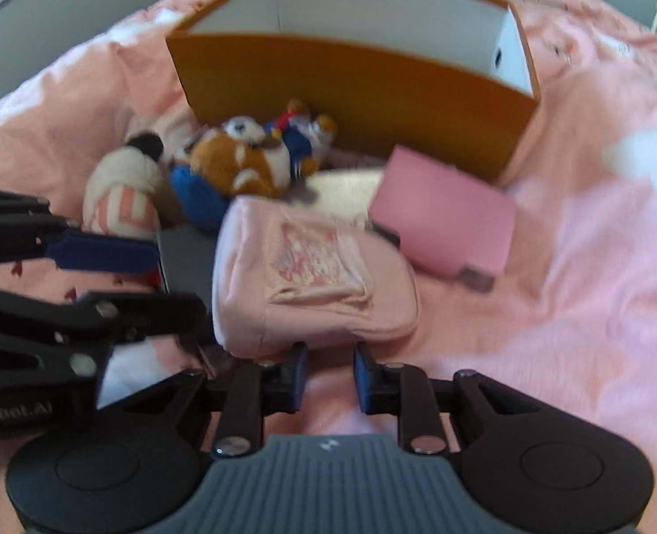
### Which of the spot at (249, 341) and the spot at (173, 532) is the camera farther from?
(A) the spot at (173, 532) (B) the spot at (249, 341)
B

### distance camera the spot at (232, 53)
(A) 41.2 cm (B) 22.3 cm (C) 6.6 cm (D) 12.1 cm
B

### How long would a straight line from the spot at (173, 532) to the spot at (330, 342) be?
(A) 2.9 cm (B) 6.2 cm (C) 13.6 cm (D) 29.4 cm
C

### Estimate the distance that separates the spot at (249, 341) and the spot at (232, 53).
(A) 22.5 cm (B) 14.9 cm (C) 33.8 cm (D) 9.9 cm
A

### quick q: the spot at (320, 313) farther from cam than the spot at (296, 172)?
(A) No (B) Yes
A

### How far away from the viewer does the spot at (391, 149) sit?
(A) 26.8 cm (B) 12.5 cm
A

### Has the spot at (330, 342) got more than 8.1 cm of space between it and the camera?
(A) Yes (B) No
A

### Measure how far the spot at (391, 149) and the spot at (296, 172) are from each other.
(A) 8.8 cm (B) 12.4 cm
A

